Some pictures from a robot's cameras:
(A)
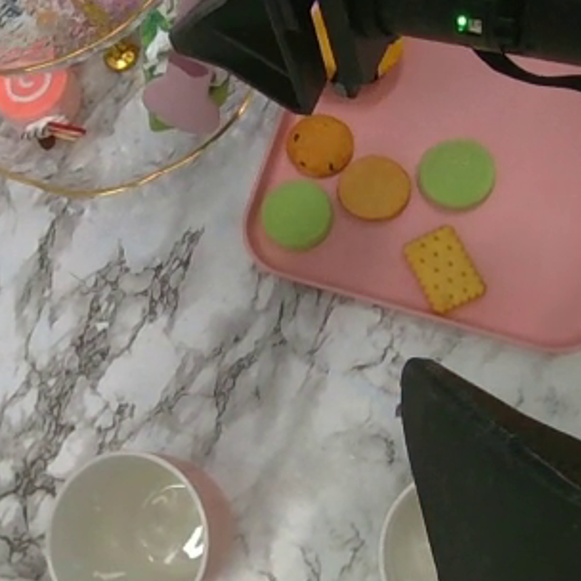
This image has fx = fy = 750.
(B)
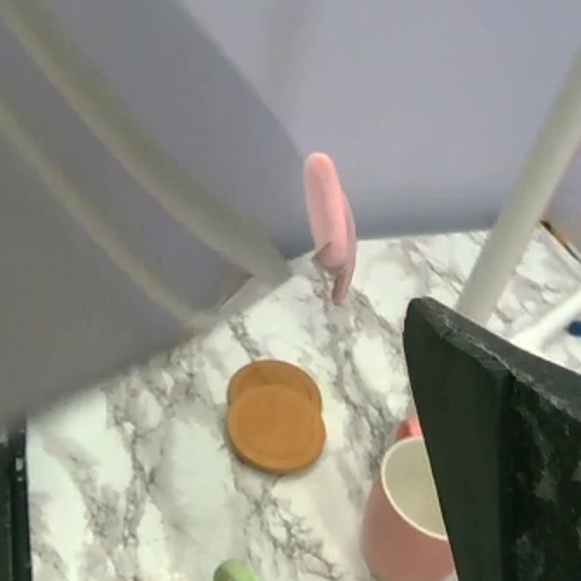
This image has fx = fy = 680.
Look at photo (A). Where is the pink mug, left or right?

left

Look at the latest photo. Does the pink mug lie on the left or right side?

right

